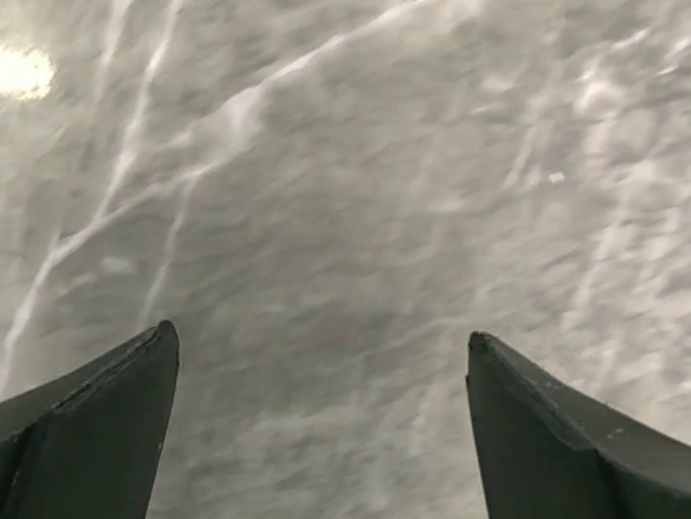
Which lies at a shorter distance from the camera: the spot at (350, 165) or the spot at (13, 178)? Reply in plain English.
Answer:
Weighing the spot at (350, 165) against the spot at (13, 178) for camera distance, the nearer is the spot at (13, 178).
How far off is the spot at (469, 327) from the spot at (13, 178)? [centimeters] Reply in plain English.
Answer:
The straight-line distance between the spot at (13, 178) and the spot at (469, 327) is 15 centimeters.
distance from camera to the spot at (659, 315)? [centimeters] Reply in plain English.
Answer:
The spot at (659, 315) sits 27 centimeters from the camera.
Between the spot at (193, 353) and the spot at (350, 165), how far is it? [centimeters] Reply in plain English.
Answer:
Taking depth into account, the spot at (350, 165) and the spot at (193, 353) are 8 centimeters apart.
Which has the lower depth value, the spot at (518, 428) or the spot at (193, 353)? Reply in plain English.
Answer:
Of the spot at (518, 428) and the spot at (193, 353), nearest the camera position is the spot at (518, 428).
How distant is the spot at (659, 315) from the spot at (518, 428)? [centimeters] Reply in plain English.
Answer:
The distance of the spot at (518, 428) from the spot at (659, 315) is about 20 centimeters.
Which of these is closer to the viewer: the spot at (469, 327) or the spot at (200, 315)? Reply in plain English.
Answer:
Between the spot at (469, 327) and the spot at (200, 315), the one more in the foreground is the spot at (200, 315).
